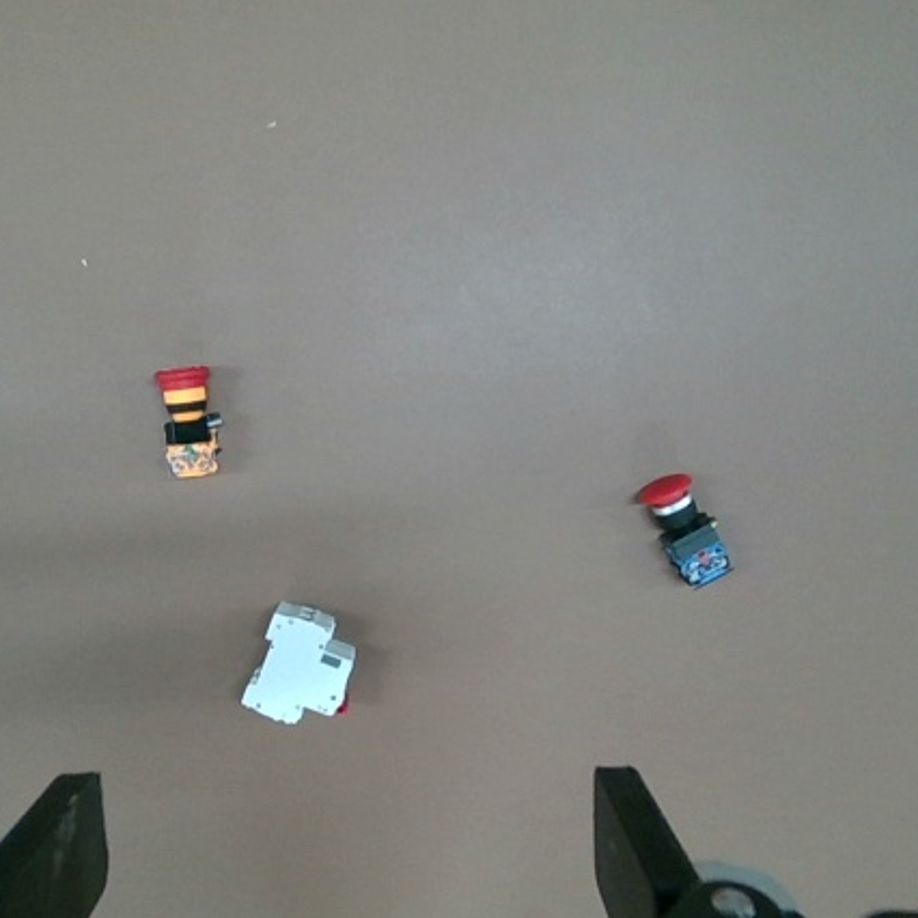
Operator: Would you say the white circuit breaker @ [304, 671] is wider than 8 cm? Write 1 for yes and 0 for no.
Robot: 0
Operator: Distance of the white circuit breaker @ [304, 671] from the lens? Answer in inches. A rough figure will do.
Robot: about 24 in
